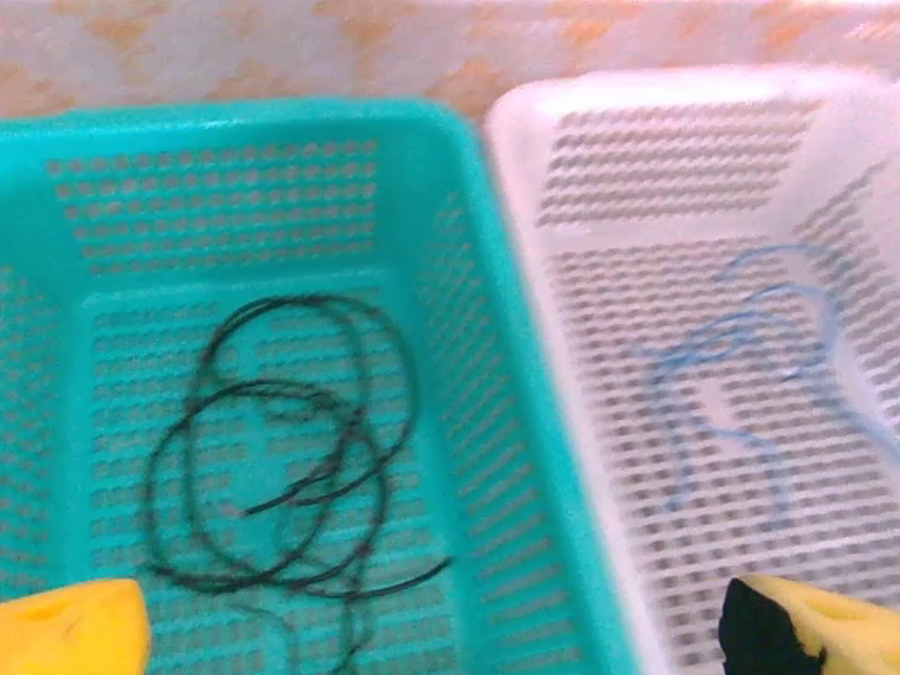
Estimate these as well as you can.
[INFO] the white basket at (642, 180) lateral offset from jaws (centimeters): 14 to the right
[INFO] L/R of the teal basket at (74, 252) w.r.t. gripper: left
[INFO] the white basket at (642, 180) offset from the fingertips along pointing direction (centimeters): 36
